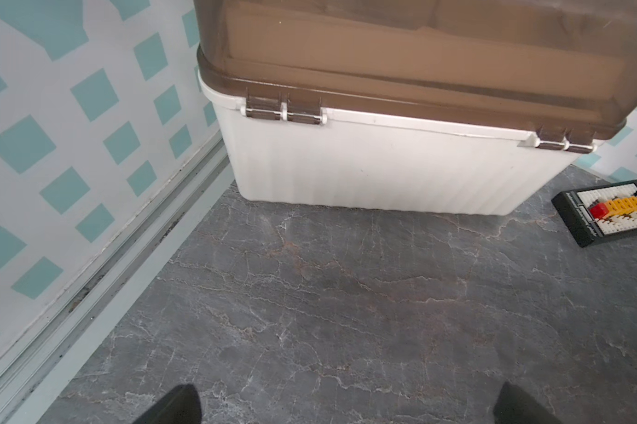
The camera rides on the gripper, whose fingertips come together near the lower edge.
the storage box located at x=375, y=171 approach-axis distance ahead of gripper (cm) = 20
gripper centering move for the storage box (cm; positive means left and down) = (-3, -1)
